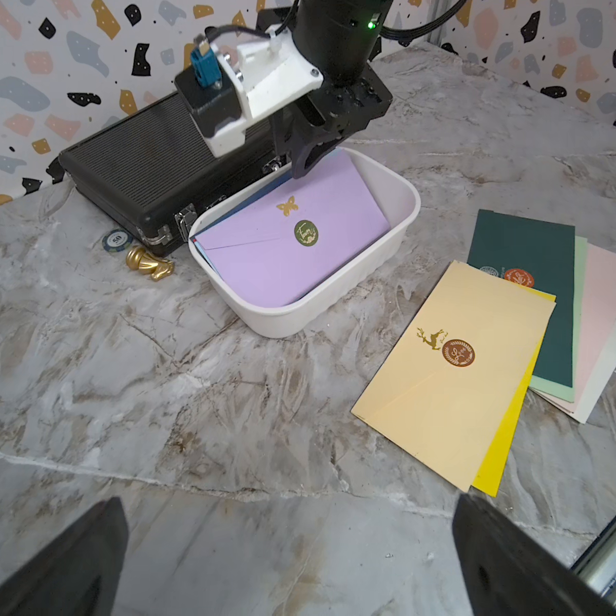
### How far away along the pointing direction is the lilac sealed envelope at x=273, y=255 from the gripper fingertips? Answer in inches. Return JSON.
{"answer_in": 11.4}

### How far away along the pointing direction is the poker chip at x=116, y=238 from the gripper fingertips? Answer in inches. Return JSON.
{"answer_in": 14.9}

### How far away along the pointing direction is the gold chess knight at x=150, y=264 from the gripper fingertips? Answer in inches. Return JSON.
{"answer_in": 12.9}

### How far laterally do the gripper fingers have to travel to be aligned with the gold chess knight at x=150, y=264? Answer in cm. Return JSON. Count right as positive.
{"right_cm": -16.4}

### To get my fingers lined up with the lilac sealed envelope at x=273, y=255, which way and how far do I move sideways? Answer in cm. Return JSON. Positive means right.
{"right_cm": -1.7}

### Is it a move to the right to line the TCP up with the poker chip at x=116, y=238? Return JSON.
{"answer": false}

